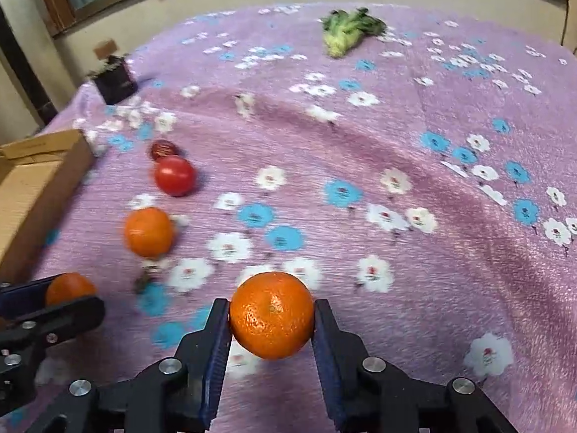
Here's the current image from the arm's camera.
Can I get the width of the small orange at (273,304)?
3 centimetres
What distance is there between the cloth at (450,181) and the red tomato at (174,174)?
18 centimetres
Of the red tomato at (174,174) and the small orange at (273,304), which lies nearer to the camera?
the small orange
